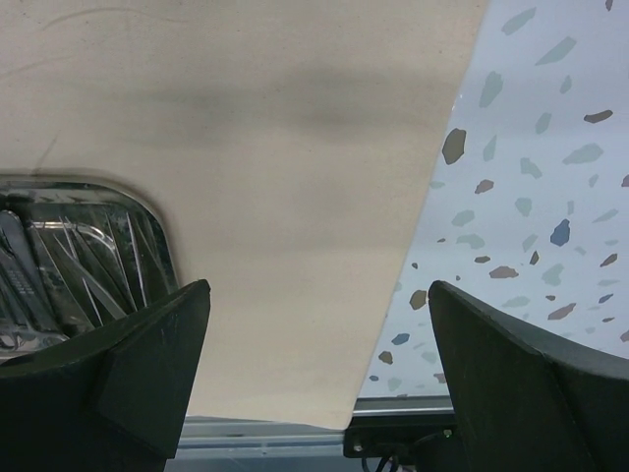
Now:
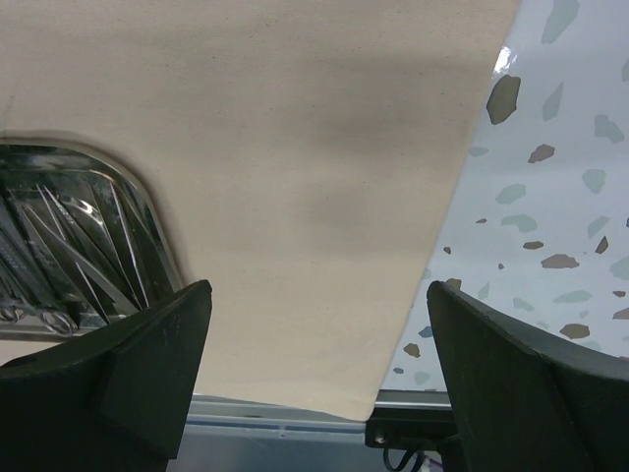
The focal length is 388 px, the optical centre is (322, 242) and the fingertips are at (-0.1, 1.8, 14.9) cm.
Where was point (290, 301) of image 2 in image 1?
[280, 313]
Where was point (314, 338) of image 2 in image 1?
[299, 350]
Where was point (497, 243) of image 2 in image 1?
[454, 258]
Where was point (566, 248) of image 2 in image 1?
[507, 261]
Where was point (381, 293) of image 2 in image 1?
[361, 304]
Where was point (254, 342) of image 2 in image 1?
[244, 357]
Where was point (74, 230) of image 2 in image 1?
[86, 256]
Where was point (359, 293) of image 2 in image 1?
[341, 305]
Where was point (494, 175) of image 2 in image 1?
[450, 203]
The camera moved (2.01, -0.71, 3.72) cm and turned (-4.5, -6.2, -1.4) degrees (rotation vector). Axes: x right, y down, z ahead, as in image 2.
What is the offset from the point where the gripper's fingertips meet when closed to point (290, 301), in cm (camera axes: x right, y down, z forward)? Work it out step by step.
Match in image 1: (280, 313)
Lens distortion: small
Corrected for the turn = (280, 313) rotated by (4.5, 6.2, 1.4) degrees = (321, 281)
Parallax in x = 321 - 290 = 31 px
Pixels from centre = 321 - 322 = -1 px
Depth = (focal length · move right - pixels from centre · move ahead) / parallax = (388 · 2.01 - (-1) · 3.72) / 31 = (779.88 - (-3.72)) / 31 = 783.6 / 31 = 25.3 cm
Right of the camera = (x - centre x) · depth / focal length = (290 - 322) · 25.3 / 388 = -2.1 cm
Down from the camera = (y - centre y) · depth / focal length = (301 - 242) · 25.3 / 388 = 3.8 cm
Offset = (right, down, depth) - fingertips = (-2.1, 3.8, 25.3) - (-0.1, 1.8, 14.9) = (-2.0, 2.0, 10.4) cm
Between the fingers? no
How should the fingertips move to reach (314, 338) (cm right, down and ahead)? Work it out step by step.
Match in image 1: (299, 350)
Lens distortion: small
Corrected for the turn = (299, 350) rotated by (4.5, 6.2, 1.4) degrees = (339, 318)
Parallax in x = 339 - 314 = 25 px
Pixels from centre = 339 - 322 = 17 px
Depth = (focal length · move right - pixels from centre · move ahead) / parallax = (388 · 2.01 - 17 · 3.72) / 25 = (779.88 - 63.24) / 25 = 716.64 / 25 = 28.7 cm
Right of the camera = (x - centre x) · depth / focal length = (314 - 322) · 28.7 / 388 = -0.6 cm
Down from the camera = (y - centre y) · depth / focal length = (338 - 242) · 28.7 / 388 = 7.1 cm
Offset = (right, down, depth) - fingertips = (-0.6, 7.1, 28.7) - (-0.1, 1.8, 14.9) = (-0.5, 5.3, 13.8) cm
Between the fingers? no
